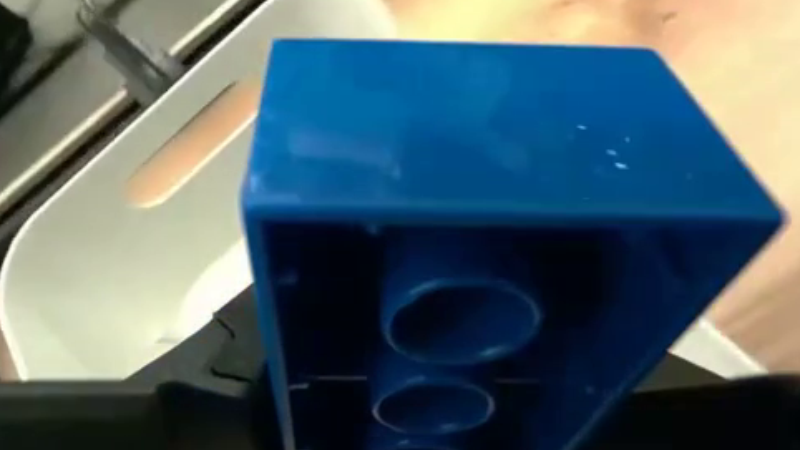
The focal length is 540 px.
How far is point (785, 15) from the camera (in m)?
0.186
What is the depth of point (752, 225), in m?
0.039
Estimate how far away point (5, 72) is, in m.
1.742
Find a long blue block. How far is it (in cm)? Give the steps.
Position in the image: (493, 195)
Edge pixels: (251, 258), (751, 258)
Apparent size = 751 - 251 = 500 px
Real size: about 3.9 cm
Depth = focal length * real size / apparent size = 540 * 3.9 / 500 = 4.2 cm
